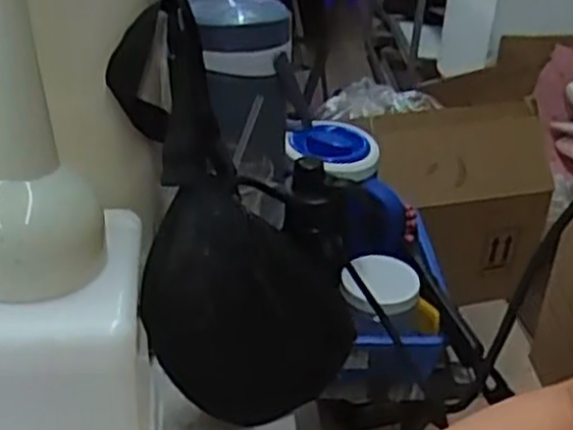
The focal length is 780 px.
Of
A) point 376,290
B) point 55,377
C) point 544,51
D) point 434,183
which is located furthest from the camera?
point 544,51

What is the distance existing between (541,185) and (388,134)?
342 mm

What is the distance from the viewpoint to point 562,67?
2220mm

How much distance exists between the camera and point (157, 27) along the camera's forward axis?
52.2 cm

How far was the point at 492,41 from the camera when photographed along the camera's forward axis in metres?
2.360

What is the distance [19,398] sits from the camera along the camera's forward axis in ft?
1.484

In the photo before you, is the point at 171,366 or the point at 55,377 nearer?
the point at 55,377

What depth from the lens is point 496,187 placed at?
1.459 metres

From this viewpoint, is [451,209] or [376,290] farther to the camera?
[451,209]

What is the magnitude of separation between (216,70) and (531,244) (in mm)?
984

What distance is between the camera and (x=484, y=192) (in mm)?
1449

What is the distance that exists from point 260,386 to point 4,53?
11.21 inches

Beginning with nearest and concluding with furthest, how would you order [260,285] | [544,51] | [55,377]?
[55,377] → [260,285] → [544,51]

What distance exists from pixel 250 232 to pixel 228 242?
0.053ft

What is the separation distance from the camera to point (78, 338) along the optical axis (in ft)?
1.437

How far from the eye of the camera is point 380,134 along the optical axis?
4.396 feet

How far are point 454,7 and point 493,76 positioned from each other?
0.709 meters

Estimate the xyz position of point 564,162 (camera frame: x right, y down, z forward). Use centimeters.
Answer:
(78.8, -14.9, 223.0)

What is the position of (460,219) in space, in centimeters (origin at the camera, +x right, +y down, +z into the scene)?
(31.9, 0.8, 143.9)

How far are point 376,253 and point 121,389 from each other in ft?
1.903

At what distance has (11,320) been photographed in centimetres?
44.4

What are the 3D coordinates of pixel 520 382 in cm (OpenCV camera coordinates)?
(57.7, 41.2, 194.6)

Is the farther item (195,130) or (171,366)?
(195,130)
